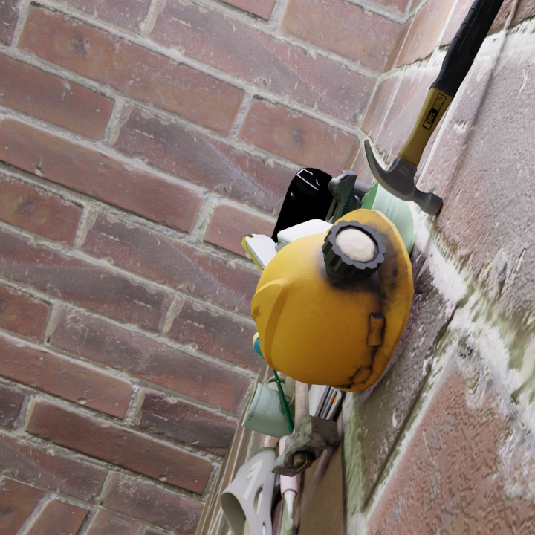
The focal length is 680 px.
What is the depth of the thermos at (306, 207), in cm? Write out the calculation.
Edges: (301, 168), (276, 241)
Actual span parallel to the image plane ≈ 14.4 cm
Span in pixels = √((301 - 276)² + (241 - 168)²) = 77 px
Depth = focal length × actual span / span in pixels = 680 × 14.4 / 77 = 127.2 cm
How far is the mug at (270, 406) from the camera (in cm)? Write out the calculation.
Edges: (272, 376), (272, 436)
Actual span parallel to the image plane ≈ 11.0 cm
Span in pixels = 436 - 376 = 60 px
Depth = focal length × actual span / span in pixels = 680 × 11.0 / 60 = 124.7 cm
